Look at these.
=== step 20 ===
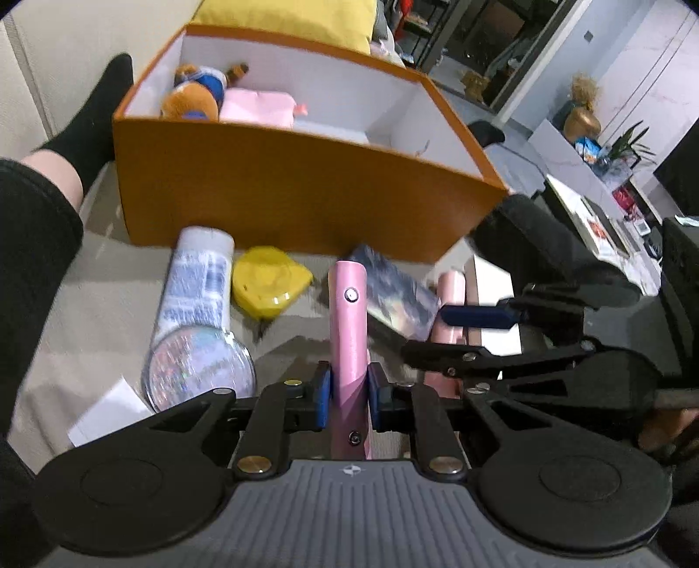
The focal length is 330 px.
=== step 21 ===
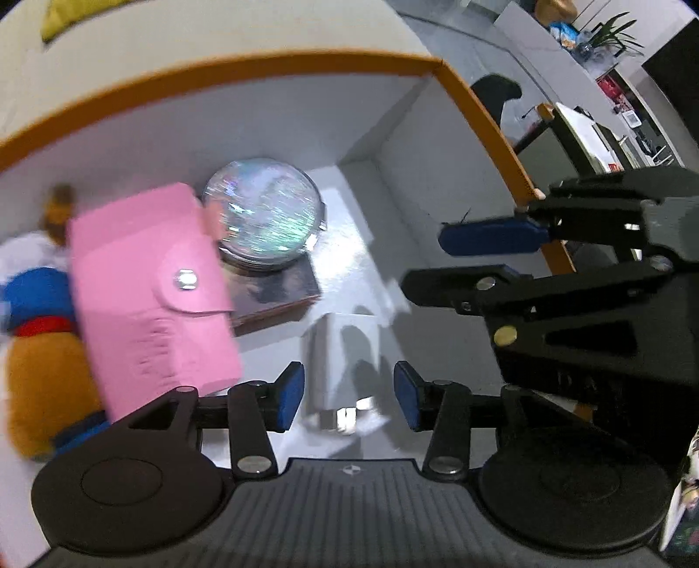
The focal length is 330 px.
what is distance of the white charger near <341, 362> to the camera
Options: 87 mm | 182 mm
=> 182 mm
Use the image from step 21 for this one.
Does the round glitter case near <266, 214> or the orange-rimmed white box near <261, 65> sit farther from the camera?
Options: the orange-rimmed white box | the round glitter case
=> the round glitter case
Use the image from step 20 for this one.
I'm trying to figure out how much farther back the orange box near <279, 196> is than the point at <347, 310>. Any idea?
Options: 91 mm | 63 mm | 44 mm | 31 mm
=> 63 mm
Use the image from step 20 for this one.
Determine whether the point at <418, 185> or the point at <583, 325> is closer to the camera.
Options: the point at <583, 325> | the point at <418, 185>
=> the point at <583, 325>
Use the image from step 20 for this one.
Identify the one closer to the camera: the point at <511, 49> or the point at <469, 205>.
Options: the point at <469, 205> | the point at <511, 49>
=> the point at <469, 205>
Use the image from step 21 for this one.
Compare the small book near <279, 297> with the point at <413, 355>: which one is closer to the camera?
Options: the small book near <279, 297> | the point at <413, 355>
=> the small book near <279, 297>
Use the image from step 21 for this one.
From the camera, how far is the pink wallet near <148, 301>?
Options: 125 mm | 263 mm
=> 125 mm
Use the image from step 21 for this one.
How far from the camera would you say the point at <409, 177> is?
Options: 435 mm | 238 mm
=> 238 mm
